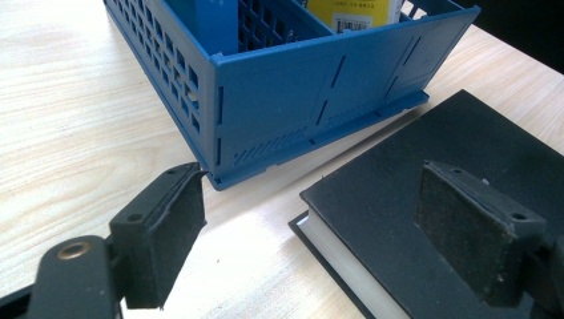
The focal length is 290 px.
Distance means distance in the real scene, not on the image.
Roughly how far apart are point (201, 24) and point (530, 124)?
0.374m

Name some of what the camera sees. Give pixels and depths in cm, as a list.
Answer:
- black book [379, 185]: 17.5 cm

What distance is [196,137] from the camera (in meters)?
0.193

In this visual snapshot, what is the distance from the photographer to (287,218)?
7.58 inches

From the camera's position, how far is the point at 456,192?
7.7 cm

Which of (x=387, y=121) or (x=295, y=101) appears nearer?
(x=295, y=101)

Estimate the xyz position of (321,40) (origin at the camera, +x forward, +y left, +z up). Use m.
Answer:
(0.154, -0.021, 0.064)

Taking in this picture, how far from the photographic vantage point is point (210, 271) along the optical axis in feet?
0.532

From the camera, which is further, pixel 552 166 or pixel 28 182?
pixel 552 166

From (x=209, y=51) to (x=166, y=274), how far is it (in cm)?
15.6

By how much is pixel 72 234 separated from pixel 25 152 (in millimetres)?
71

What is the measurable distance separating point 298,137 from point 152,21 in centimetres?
12.7

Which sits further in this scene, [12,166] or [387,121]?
[387,121]

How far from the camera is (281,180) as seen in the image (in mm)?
211

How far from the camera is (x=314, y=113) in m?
0.205

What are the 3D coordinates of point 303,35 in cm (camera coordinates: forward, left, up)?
(19.5, -1.5, 8.4)

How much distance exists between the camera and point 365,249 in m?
0.147

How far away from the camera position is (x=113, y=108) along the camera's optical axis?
221mm
